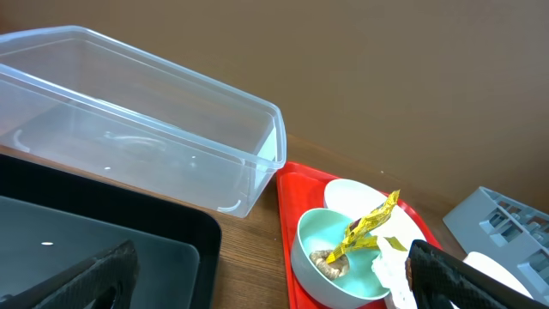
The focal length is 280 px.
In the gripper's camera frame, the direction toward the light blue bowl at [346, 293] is down.
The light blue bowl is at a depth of 0.258 metres.
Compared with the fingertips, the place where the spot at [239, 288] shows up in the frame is lower.
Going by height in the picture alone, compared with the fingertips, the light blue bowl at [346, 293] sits lower.
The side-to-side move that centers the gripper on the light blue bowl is 0.067 metres right.
